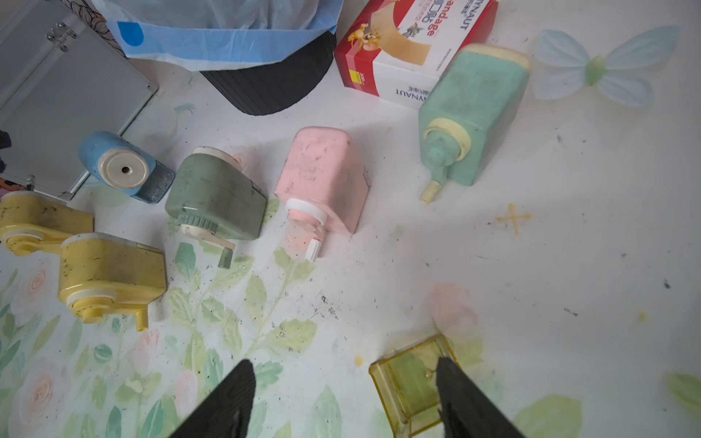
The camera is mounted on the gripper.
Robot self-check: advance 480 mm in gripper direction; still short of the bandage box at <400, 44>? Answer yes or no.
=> no
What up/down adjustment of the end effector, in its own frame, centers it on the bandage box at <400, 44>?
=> Move the gripper 132 mm up.
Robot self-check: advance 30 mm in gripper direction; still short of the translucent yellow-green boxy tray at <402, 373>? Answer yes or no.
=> yes
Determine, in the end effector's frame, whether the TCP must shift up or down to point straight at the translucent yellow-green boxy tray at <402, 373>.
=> The gripper should go down.
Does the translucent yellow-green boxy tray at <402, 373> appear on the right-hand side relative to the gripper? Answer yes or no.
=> yes
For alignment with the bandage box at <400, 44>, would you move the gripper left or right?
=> Right, judging by the image.
